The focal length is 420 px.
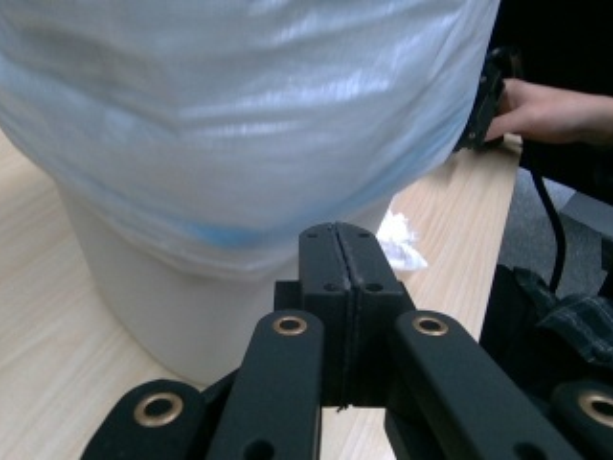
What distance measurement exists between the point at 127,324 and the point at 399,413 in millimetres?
224

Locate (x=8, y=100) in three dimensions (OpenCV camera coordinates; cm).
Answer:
(-10.0, -4.4, 13.7)

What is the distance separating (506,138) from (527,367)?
28.9cm

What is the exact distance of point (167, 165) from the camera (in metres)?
0.115

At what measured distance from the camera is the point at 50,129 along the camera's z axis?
0.130 meters

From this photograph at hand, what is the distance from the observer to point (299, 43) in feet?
0.350

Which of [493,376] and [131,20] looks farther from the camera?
[131,20]

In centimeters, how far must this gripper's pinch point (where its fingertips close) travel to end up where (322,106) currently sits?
4.3

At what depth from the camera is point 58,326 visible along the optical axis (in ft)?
0.887

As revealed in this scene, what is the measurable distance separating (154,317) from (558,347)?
1.323 ft

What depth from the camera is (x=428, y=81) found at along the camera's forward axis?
0.462 ft

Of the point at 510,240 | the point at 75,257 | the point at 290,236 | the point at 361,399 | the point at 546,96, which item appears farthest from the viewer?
the point at 510,240

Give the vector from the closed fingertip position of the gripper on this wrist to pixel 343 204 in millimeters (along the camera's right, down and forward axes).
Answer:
(6, -17, 37)

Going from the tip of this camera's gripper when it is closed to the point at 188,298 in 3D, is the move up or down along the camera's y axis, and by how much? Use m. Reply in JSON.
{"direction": "down", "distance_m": 0.023}

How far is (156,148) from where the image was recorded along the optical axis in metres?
0.113

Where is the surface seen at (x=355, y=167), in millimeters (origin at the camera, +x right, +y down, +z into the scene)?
(16, -21, 140)

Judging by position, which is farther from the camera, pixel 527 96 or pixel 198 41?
pixel 527 96

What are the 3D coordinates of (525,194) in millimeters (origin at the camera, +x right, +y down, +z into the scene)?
(879, -142, 1683)

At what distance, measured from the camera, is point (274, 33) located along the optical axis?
102 millimetres

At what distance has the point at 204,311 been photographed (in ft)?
0.627

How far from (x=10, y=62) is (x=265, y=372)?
0.437 ft

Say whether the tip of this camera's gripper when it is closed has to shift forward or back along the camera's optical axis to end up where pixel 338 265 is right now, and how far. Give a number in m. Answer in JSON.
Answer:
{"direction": "back", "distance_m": 0.022}

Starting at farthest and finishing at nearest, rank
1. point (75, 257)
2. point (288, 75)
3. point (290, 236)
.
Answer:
point (75, 257), point (290, 236), point (288, 75)

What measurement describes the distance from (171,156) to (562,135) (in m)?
0.478

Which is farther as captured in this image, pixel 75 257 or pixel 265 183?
pixel 75 257

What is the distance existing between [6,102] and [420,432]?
0.160 meters

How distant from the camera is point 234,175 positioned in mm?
118
